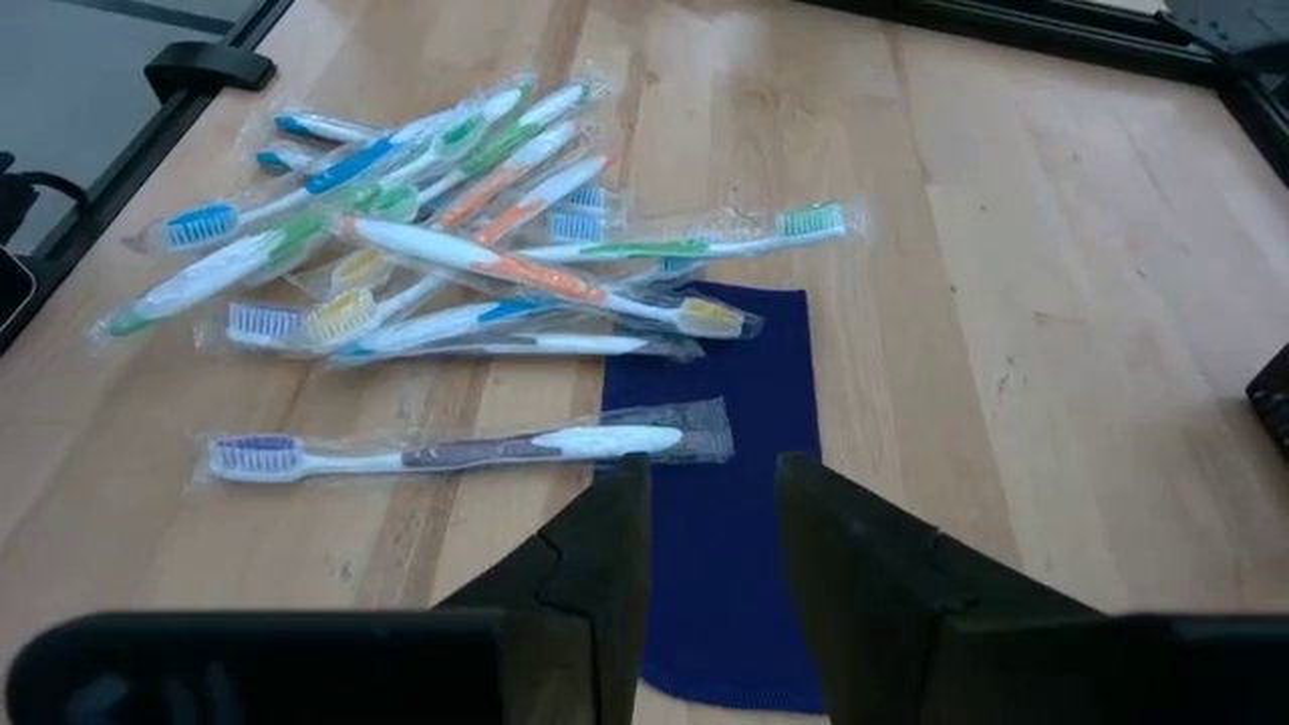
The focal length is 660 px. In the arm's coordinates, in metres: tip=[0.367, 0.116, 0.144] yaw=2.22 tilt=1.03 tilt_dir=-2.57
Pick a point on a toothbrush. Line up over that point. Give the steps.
Toothbrush: at (252, 460)
Spot straight below the gripper: (630, 677)
Offset right in the image ≈ -0.139 m
Offset up in the image ≈ 0.064 m
Image right, in the arm's axes = (cos(yaw), sin(yaw)) = (cos(2.22), sin(2.22)) = (-0.605, 0.797)
Image up, in the arm's axes = (-sin(yaw), cos(yaw)) = (-0.797, -0.605)
Move = offset right × image right + offset up × image up = -0.139 × (-0.605, 0.797) + 0.064 × (-0.797, -0.605) = (0.033, -0.150) m
Goal = tip + move = (0.367, 0.116) + (0.033, -0.150) = (0.400, -0.034) m
Distance to move = √(0.033² + (-0.150)²) = 0.154 m
Already lined up (within 0.02 m)? 0.154 ≥ 0.02, so no
